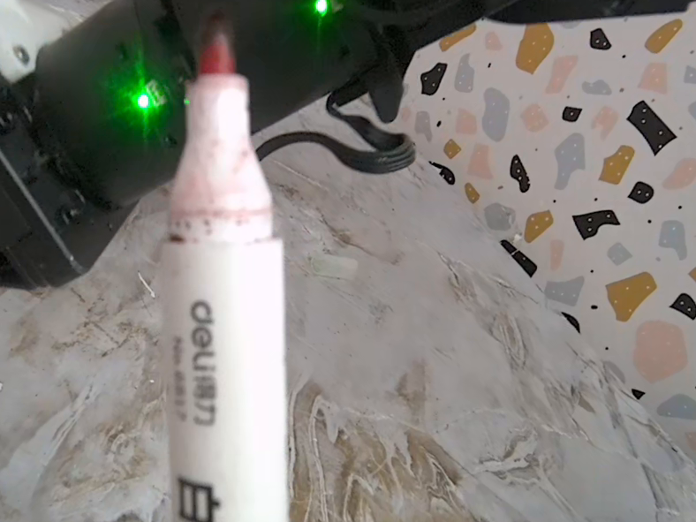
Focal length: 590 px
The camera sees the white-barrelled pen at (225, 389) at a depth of 61 mm.
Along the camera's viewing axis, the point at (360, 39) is 177 mm out.
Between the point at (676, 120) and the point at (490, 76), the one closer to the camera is the point at (676, 120).
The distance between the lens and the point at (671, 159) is 701 mm.
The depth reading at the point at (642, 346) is 723 mm.
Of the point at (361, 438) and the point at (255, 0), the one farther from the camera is the point at (361, 438).
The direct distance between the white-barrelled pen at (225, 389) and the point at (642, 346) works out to 743 mm.
